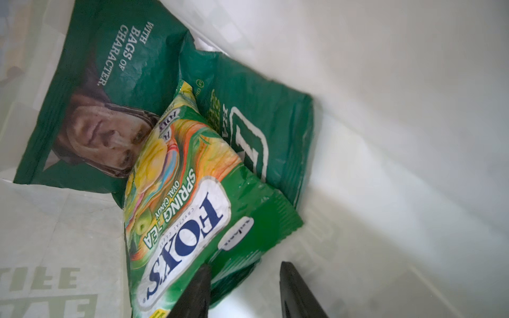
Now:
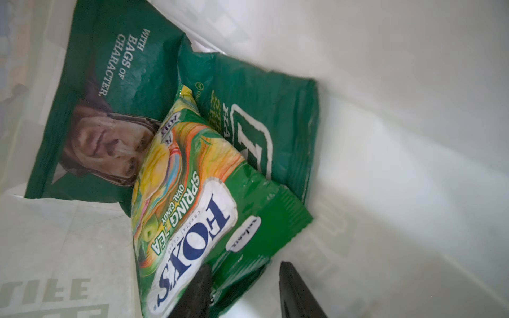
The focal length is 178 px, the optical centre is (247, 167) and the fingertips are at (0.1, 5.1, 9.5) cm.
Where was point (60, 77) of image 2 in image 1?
[58, 63]
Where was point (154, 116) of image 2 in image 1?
[152, 110]
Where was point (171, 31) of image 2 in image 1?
[175, 27]
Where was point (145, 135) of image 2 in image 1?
[142, 128]
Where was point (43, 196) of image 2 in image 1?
[33, 182]
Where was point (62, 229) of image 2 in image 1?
[52, 217]
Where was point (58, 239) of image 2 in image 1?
[48, 227]
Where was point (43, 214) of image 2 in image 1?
[32, 201]
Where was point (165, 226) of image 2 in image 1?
[158, 221]
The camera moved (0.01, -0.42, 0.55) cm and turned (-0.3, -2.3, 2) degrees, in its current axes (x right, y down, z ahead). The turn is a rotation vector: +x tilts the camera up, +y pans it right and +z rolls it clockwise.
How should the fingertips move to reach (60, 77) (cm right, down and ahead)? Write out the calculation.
Match in image 1: (58, 63)
Lens distortion: small
Corrected for the turn = (58, 63) rotated by (0.3, 2.3, -2) degrees = (69, 72)
Parallax in x = 69 - 60 = 9 px, too small to triangulate
Estimated depth: about 11.8 cm
Right of the camera: about -12.3 cm
Down from the camera: about -5.6 cm
From the fingertips = (right, down, depth) - fingertips = (-12.3, -5.6, 11.8) - (0.1, 5.1, 9.5) = (-12.4, -10.7, 2.3) cm
Between the fingers? no
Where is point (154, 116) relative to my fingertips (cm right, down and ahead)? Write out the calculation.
Match in image 1: (152, 110)
Lens distortion: small
Corrected for the turn = (152, 110) rotated by (0.3, 2.3, -2) degrees = (159, 113)
Parallax in x = 159 - 154 = 5 px, too small to triangulate
Estimated depth: about 15.7 cm
Right of the camera: about -8.1 cm
Down from the camera: about -4.2 cm
From the fingertips = (right, down, depth) - fingertips = (-8.1, -4.2, 15.7) - (0.1, 5.1, 9.5) = (-8.2, -9.3, 6.2) cm
Between the fingers? no
